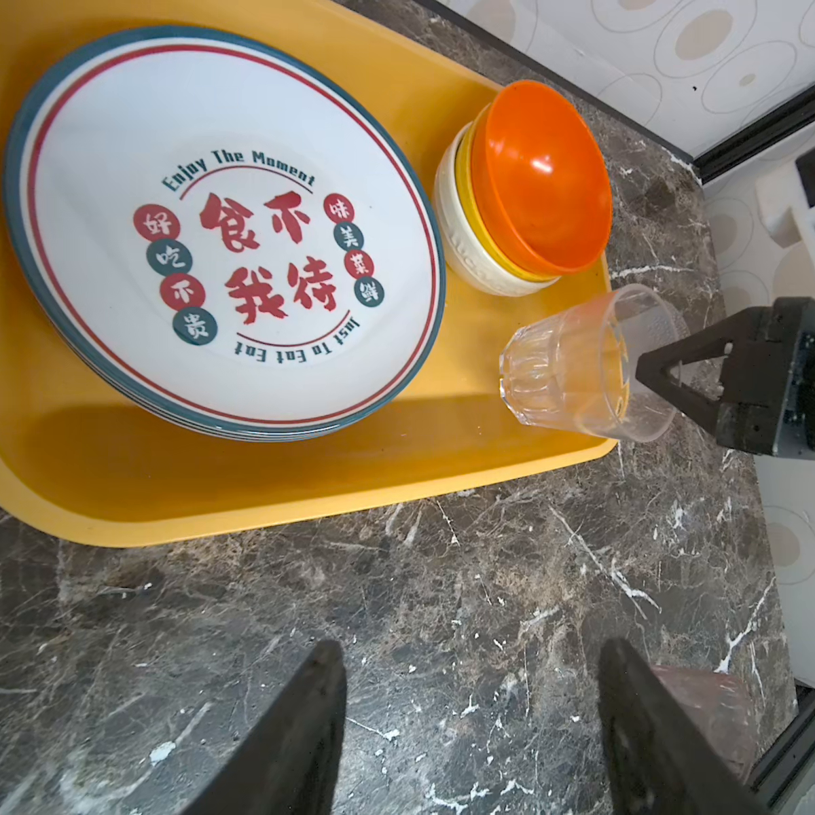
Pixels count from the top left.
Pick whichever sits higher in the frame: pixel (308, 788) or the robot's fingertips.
In the frame, the robot's fingertips appear higher than pixel (308, 788).

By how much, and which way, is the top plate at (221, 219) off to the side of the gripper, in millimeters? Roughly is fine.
The left/right displacement of the top plate at (221, 219) relative to the tool tip is 126 mm left.

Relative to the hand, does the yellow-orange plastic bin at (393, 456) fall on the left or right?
To line up with the yellow-orange plastic bin at (393, 456), the gripper must shift left.

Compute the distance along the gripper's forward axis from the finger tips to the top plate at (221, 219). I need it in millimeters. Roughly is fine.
Projected onto the approach axis, the distance from the fingertips to the top plate at (221, 219) comes to 192 mm.

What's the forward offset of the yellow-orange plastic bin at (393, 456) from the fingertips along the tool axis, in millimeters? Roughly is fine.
The forward distance from the fingertips along the gripper's pointing direction to the yellow-orange plastic bin at (393, 456) is 191 mm.

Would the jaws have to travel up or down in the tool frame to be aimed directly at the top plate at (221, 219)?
In the gripper's frame, the vertical direction toward the top plate at (221, 219) is up.

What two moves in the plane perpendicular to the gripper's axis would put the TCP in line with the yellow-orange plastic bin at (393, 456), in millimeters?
Aligning the claw with the yellow-orange plastic bin at (393, 456) in the gripper frame takes 47 mm left and 72 mm down.

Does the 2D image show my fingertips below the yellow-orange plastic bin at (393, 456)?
Yes.

